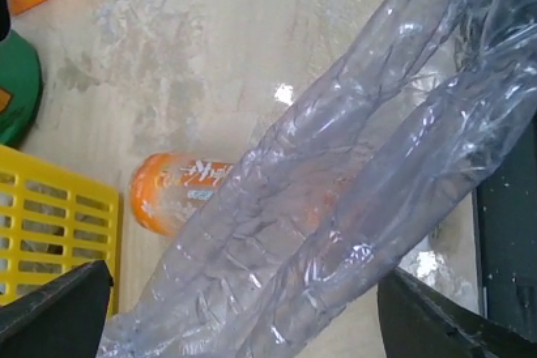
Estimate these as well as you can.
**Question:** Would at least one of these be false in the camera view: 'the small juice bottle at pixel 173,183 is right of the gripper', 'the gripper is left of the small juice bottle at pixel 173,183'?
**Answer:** yes

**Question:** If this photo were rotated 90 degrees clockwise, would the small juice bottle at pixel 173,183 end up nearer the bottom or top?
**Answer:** top

